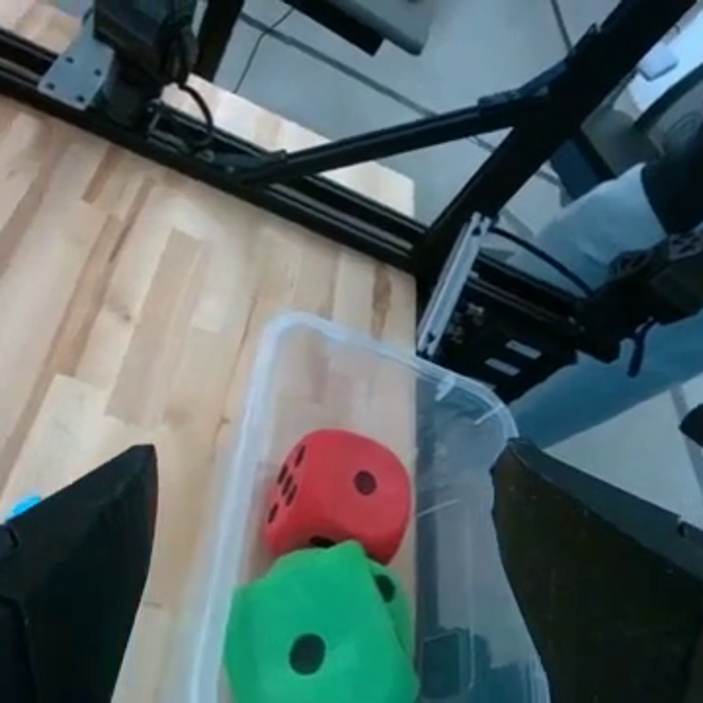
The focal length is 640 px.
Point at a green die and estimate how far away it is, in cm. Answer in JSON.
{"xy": [319, 645], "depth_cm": 29.3}
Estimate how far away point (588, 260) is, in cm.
80.3
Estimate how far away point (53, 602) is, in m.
0.066
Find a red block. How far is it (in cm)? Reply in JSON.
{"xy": [340, 498], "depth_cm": 42.9}
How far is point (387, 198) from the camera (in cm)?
77.3
